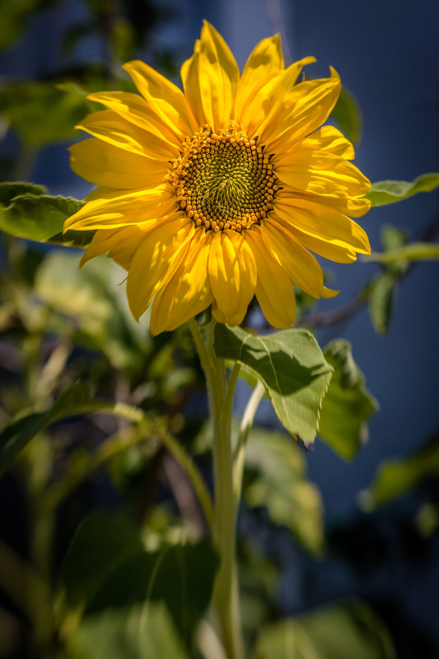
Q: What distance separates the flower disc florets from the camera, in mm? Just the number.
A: 304
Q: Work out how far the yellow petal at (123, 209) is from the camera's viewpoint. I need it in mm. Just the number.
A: 270
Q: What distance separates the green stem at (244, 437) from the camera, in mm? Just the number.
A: 363
